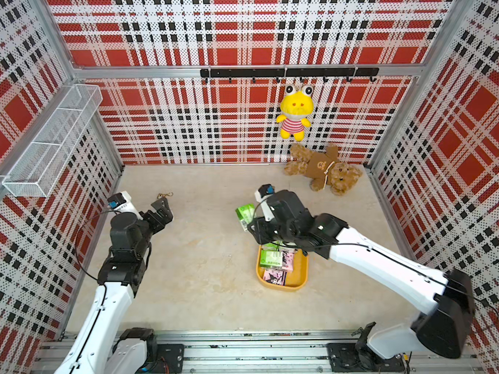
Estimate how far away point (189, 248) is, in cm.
97.2
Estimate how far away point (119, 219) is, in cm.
59.2
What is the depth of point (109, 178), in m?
1.214
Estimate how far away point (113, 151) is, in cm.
117.9
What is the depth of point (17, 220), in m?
0.698
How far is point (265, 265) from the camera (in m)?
0.886
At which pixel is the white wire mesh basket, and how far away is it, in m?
(35, 174), 0.696 m
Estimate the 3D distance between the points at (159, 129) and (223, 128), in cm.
27.2
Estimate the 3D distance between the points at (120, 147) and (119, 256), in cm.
75.0
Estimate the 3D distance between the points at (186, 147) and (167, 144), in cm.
8.4
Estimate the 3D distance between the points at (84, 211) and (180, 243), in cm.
38.2
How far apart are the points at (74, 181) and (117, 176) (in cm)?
31.8
